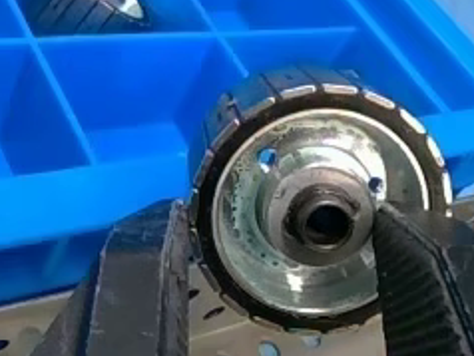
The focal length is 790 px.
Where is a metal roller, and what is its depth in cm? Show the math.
Location: (301, 150)
Edges: (228, 300), (377, 94)
Apparent size = sqrt((377 - 228)^2 + (300 - 94)^2) = 254 px
Physical size: about 3.5 cm
Distance = focal length * physical size / apparent size = 790 * 3.5 / 254 = 10.9 cm
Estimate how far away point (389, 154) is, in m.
0.107
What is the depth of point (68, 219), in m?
0.132
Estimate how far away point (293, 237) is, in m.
0.104
